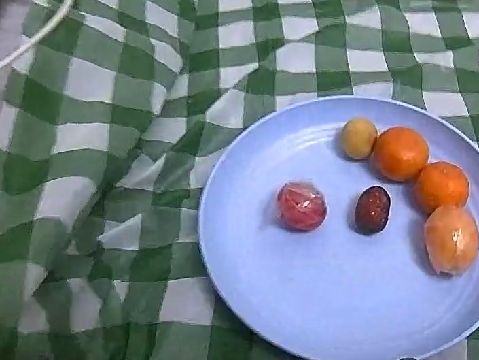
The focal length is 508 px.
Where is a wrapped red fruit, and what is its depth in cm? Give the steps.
Location: (301, 205)
Opposite edges: (275, 207), (327, 207)
Apparent size = 327 - 275 = 52 px
True size ≈ 3.2 cm
Distance = focal length · true size / apparent size = 508 · 3.2 / 52 = 31.3 cm
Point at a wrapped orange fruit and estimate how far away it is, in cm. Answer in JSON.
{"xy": [450, 239], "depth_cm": 27.9}
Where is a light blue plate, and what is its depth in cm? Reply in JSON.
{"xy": [299, 316], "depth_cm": 29.2}
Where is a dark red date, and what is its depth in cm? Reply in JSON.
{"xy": [373, 209], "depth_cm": 30.6}
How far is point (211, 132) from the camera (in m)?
0.372
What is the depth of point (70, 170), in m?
0.260
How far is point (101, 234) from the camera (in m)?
0.332
